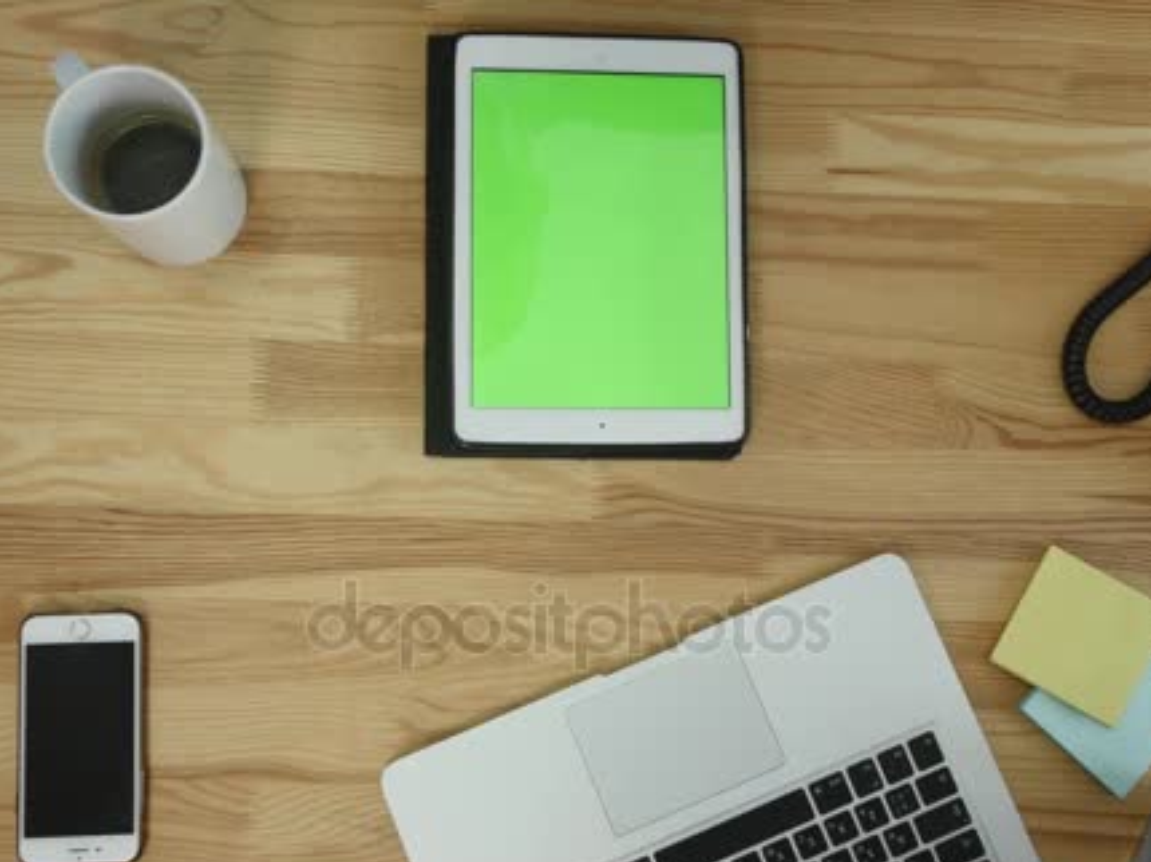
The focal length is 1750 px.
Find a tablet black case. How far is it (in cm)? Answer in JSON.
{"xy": [440, 301], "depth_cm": 100.2}
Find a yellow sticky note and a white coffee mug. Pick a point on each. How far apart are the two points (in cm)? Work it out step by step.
Yellow sticky note: pixel (1082, 635), depth ≈ 101.0 cm
White coffee mug: pixel (180, 212), depth ≈ 92.5 cm
Offset across the image ≈ 55.4 cm
Depth offset = 101.0 - 92.5 = 8.5 cm
Straight-line distance = √(offset across the image² + depth offset²) = √(55.4² + 8.5²) = 56.0 cm
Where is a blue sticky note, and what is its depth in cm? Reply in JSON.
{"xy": [1128, 734], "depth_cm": 100.9}
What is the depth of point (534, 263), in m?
0.980
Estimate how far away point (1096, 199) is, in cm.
104.3
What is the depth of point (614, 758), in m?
0.985
